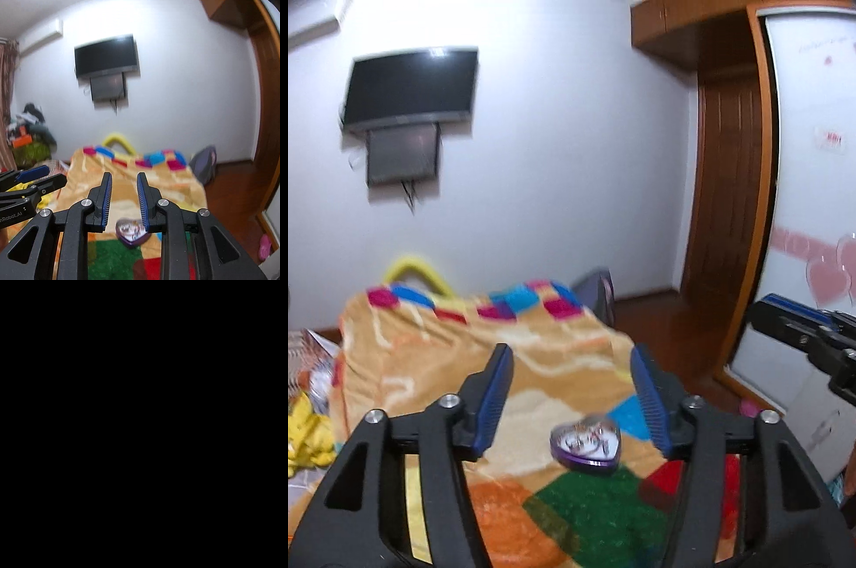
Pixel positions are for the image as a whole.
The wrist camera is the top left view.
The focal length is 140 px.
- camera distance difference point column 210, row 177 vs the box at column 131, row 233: 1.1 metres
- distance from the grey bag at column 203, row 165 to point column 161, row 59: 1.3 metres
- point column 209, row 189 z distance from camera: 1.3 metres
